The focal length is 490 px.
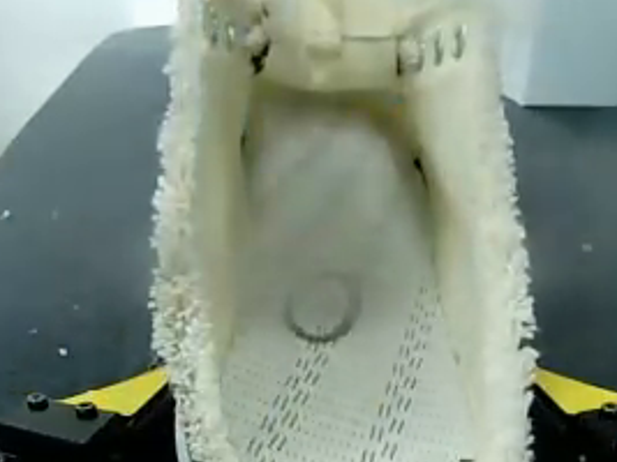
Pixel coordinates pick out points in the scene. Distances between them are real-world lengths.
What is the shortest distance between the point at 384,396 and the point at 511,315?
0.043 metres

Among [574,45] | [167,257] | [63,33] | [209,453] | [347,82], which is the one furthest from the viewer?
[63,33]

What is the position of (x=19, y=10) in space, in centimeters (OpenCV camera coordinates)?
(-93.2, -67.2, 123.1)

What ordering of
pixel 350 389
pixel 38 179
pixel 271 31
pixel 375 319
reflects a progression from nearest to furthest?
pixel 350 389 < pixel 375 319 < pixel 271 31 < pixel 38 179

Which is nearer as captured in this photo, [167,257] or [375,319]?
[167,257]

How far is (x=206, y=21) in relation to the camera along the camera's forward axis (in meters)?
0.108

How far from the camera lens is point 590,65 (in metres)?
0.350

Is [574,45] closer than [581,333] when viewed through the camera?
No

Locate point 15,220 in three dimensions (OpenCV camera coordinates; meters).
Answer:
(-0.137, -0.003, 0.198)

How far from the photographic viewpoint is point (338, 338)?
13.4cm

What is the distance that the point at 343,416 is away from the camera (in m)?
0.110

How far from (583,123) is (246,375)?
33.9cm

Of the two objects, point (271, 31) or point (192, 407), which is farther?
point (271, 31)

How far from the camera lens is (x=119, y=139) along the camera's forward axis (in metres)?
0.276

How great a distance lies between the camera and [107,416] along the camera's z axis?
79 mm

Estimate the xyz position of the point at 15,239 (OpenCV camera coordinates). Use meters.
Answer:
(-0.129, 0.005, 0.187)

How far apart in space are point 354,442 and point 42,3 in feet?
5.263

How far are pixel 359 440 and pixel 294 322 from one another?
44 millimetres

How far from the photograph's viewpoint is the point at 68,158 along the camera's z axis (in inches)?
9.99

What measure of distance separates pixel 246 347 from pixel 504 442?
7.9cm

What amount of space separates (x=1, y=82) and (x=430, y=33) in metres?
1.665

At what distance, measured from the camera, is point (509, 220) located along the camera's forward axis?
0.311ft

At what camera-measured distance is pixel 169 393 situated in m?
0.097
